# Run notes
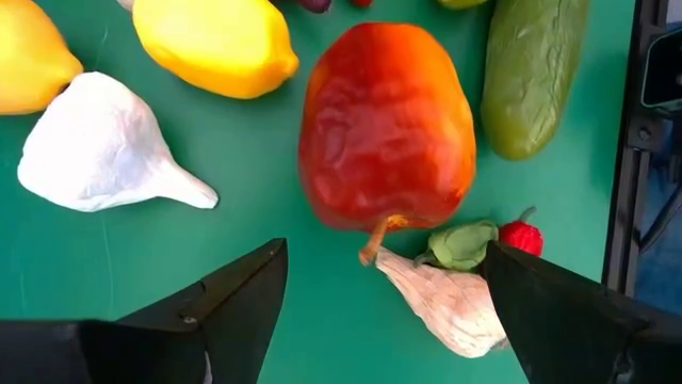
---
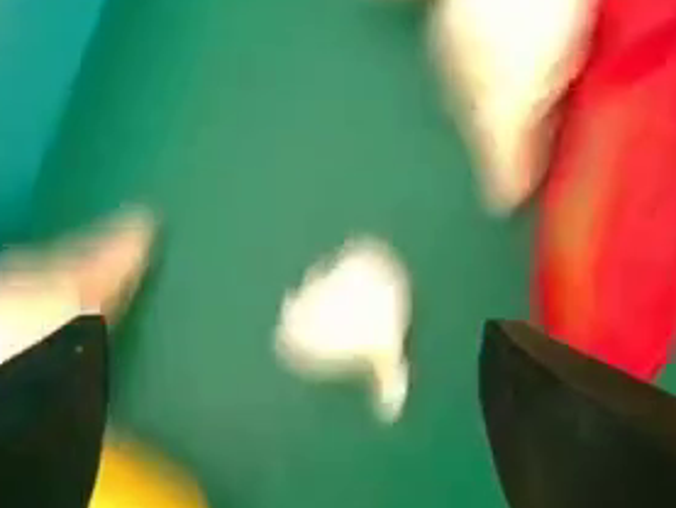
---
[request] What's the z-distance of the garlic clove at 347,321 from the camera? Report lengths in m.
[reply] 0.203 m.
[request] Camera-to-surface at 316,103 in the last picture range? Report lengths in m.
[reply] Maybe 0.240 m.
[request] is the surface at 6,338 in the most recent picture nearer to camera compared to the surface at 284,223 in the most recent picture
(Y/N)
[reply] Y
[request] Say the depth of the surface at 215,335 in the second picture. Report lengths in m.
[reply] About 0.226 m.
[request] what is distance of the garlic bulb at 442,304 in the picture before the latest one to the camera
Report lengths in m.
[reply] It's roughly 0.164 m from the lens.
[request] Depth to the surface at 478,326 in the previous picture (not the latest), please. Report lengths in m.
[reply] Around 0.158 m.
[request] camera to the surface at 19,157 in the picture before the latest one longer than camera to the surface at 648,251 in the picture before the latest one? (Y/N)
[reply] N
